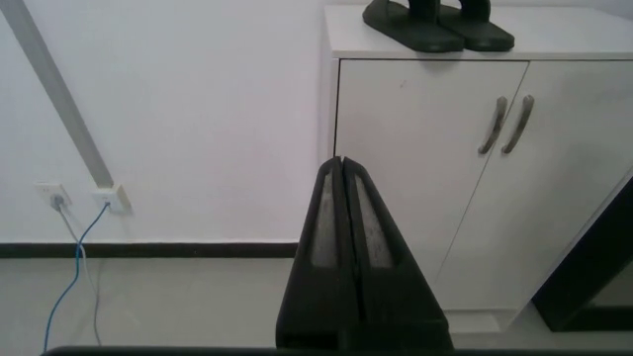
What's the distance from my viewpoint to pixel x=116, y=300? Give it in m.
It's 0.87 m away.
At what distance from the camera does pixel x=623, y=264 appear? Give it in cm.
Looks like 64 cm.
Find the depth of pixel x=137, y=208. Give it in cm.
Approximately 85 cm.
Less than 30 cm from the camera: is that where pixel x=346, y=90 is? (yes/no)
No.
